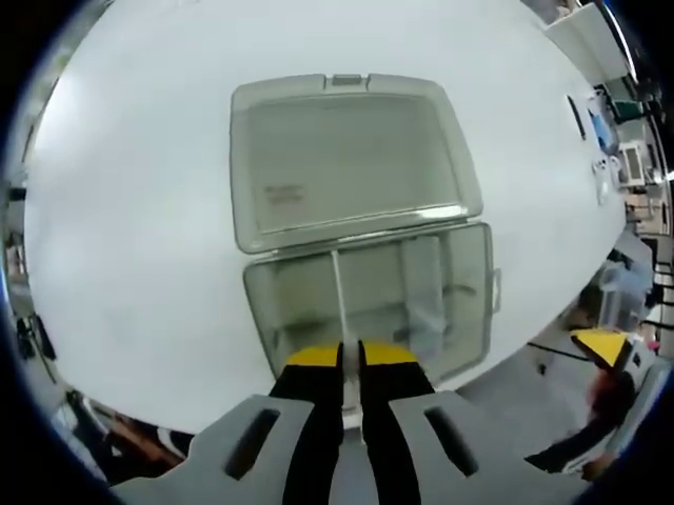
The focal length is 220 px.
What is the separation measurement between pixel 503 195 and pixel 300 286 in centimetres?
22.1

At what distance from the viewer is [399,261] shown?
17.3cm

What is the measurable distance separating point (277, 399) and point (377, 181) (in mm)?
139

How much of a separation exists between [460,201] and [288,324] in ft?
0.547

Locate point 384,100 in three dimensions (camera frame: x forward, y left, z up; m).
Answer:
(0.147, -0.030, 0.114)

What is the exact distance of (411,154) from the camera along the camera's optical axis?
6.11 inches

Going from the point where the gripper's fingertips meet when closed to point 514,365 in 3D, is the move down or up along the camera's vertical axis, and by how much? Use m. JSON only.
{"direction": "down", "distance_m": 0.120}

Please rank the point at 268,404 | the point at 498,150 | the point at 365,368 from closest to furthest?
the point at 268,404, the point at 365,368, the point at 498,150

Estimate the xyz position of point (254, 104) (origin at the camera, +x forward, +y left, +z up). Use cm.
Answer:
(12.2, 6.3, 9.7)

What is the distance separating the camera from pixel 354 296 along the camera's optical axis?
0.168 meters

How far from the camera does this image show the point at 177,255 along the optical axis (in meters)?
0.140

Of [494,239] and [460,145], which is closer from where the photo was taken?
[460,145]

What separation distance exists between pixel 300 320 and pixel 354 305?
0.141 ft

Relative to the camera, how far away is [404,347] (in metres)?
0.179

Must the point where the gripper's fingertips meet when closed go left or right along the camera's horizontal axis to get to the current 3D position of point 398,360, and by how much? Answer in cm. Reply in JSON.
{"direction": "right", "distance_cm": 2.4}

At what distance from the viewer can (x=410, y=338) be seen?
18.0cm

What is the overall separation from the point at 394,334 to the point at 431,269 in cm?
6.3

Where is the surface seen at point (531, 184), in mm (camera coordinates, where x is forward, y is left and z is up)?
(202, -233, 77)

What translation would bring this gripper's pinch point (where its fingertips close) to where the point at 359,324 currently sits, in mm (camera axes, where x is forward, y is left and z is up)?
(47, -13, -12)

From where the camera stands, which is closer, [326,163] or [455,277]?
[326,163]

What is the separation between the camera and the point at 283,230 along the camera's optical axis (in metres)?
0.127

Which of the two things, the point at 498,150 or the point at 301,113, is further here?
the point at 498,150

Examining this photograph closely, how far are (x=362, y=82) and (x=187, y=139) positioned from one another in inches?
5.73

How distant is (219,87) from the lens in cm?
13.4

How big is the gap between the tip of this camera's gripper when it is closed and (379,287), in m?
0.058

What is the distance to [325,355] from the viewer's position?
9.3 centimetres

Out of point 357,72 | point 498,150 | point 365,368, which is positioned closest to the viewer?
point 365,368
